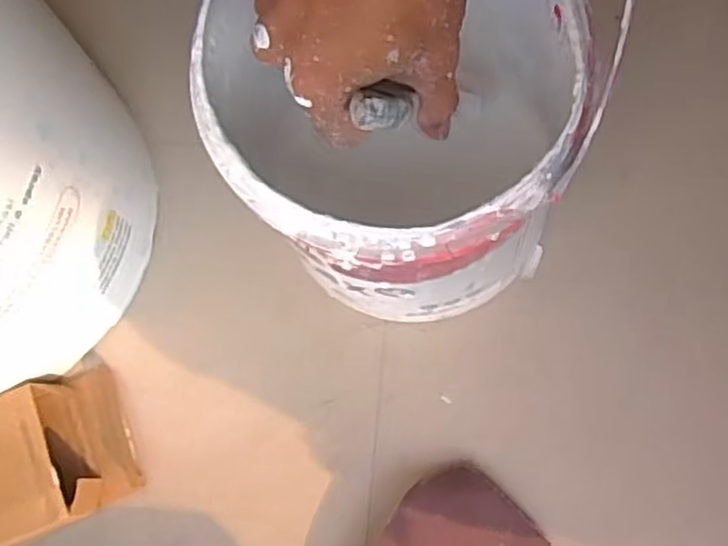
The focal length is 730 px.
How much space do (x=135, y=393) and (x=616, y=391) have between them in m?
0.317

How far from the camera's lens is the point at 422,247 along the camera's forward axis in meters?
0.307

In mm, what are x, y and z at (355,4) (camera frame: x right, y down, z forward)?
(-3, -99, 274)

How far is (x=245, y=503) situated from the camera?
18.50 inches

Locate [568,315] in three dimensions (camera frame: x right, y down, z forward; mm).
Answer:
(142, 29, 494)

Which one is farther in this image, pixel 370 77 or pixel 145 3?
pixel 145 3

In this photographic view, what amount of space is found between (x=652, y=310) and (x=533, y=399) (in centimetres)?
10.9

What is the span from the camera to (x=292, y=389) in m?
0.486

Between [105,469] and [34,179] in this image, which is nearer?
[34,179]

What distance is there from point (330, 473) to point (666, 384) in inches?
9.18

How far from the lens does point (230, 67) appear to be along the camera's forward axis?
38.4 cm

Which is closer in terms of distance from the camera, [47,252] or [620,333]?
[47,252]

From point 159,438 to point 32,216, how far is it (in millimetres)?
174

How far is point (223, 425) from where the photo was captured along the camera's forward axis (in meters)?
0.483

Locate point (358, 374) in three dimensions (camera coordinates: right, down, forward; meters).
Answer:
(-0.003, 0.067, 0.484)

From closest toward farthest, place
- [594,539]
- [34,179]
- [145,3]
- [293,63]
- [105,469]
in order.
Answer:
[293,63] < [34,179] < [594,539] < [105,469] < [145,3]

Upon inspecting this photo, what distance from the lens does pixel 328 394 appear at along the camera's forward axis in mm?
483

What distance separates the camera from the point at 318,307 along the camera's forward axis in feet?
1.640

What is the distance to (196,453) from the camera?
480mm

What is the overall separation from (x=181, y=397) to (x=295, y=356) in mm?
76

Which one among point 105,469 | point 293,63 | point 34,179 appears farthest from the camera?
point 105,469

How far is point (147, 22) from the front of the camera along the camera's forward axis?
556mm

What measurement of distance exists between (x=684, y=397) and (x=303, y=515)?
0.871ft
